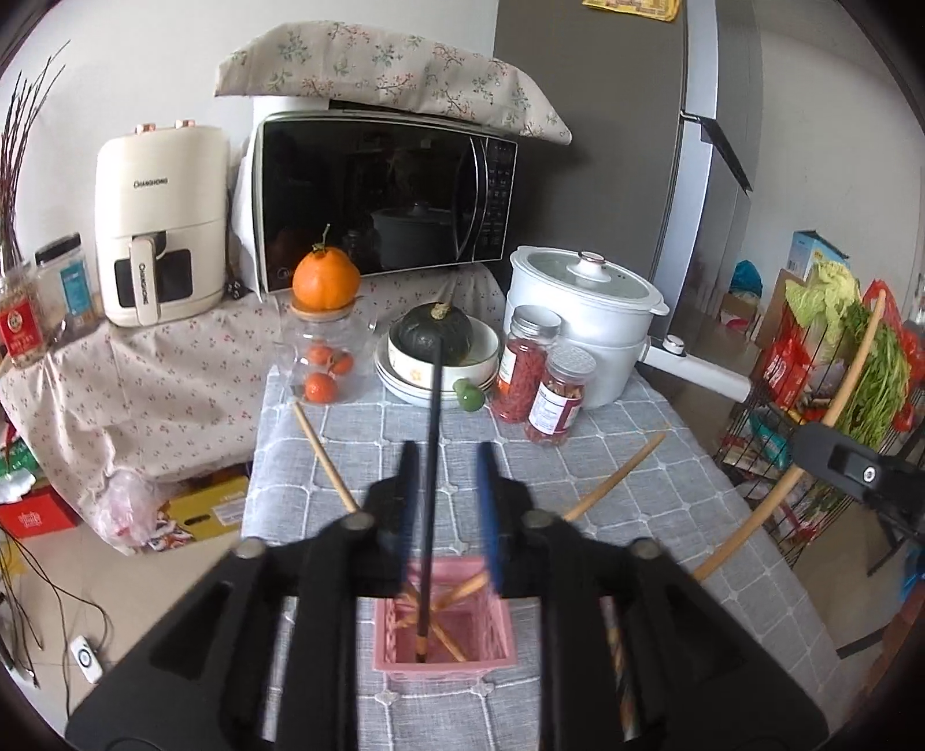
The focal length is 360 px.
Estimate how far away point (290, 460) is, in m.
0.353
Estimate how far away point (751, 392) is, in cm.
39.7
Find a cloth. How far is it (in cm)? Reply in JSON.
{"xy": [502, 103], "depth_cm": 46.4}
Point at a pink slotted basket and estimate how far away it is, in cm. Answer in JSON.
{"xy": [492, 627], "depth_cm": 17.2}
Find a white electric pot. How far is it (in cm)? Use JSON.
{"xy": [605, 306], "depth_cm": 38.8}
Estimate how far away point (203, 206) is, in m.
0.384
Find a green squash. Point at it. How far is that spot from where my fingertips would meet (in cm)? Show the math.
Where the fingertips would meet: at (446, 456), depth: about 13.1 cm
Green squash: at (432, 322), depth: about 44.8 cm
Ahead = object depth - fingertip depth = 44.8 - 13.1 = 31.7 cm
Right of the fingertips: about -1.9 cm
Down from the fingertips: about -8.8 cm
Distance = sqrt(ahead^2 + right^2 + down^2) = sqrt(31.7^2 + (-1.9)^2 + (-8.8)^2) = 33.0 cm
